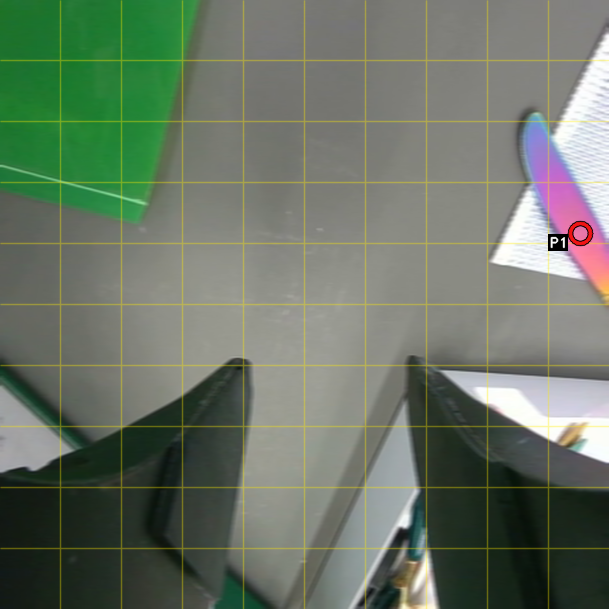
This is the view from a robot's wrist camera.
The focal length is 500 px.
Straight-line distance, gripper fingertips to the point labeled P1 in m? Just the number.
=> 0.156
